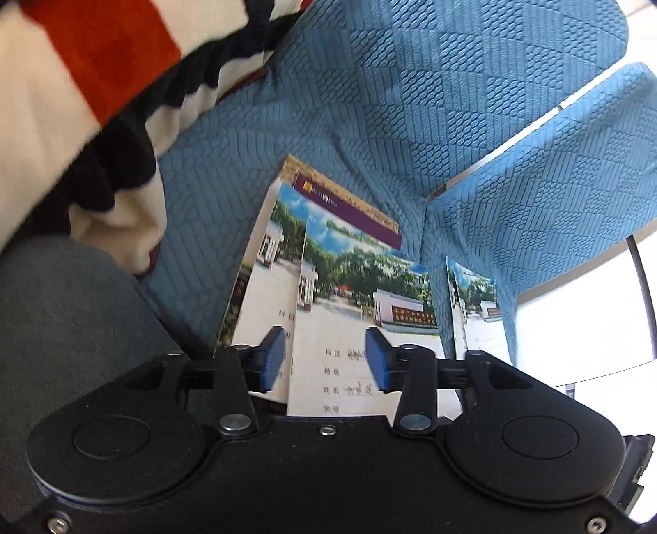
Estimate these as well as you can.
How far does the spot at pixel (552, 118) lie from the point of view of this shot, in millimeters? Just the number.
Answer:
348
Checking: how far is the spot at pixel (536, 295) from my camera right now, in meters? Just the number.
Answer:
0.696
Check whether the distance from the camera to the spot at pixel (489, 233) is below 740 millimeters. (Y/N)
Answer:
Y
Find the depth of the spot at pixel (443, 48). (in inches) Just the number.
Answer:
13.3
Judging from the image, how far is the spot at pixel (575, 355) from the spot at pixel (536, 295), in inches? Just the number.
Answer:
8.3
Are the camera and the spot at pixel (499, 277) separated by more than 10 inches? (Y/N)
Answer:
Y
